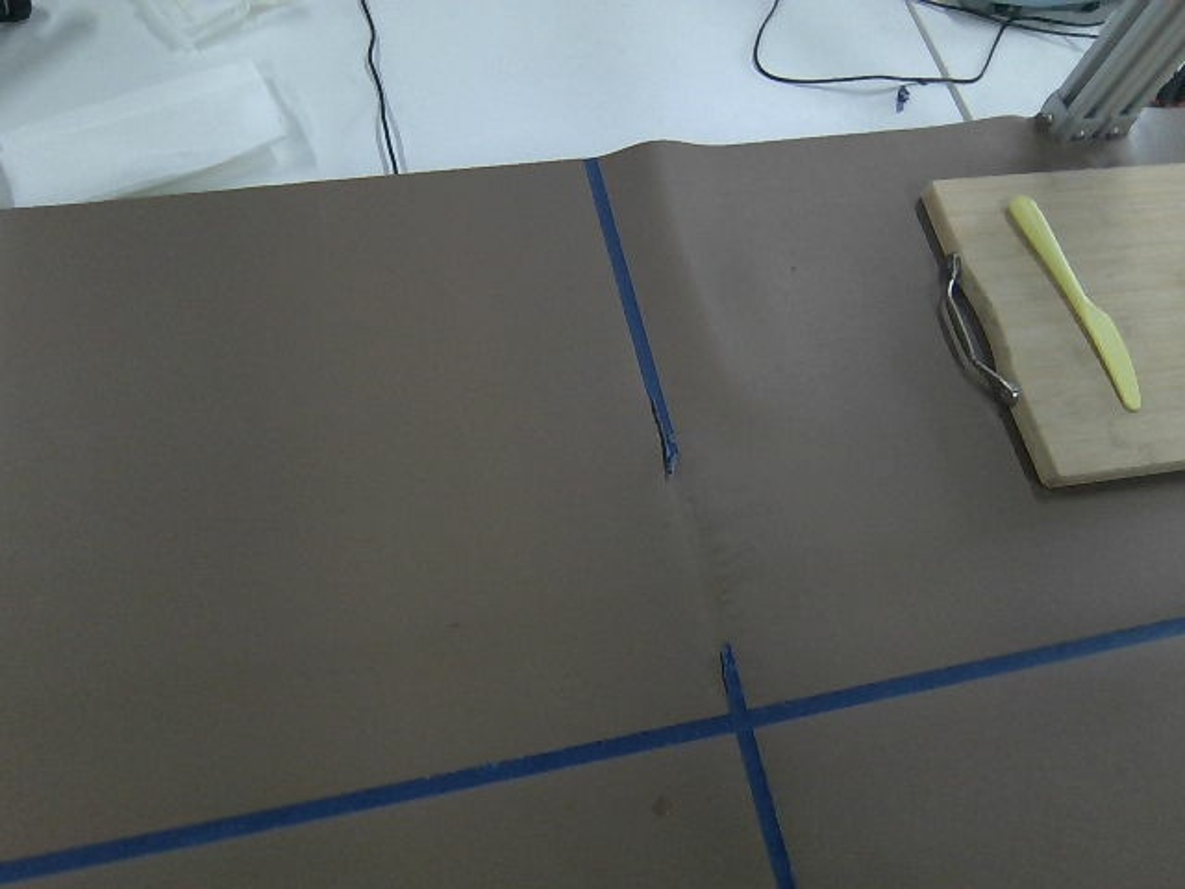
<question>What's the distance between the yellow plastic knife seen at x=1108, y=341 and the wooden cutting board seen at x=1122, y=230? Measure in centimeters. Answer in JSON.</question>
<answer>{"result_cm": 11}</answer>
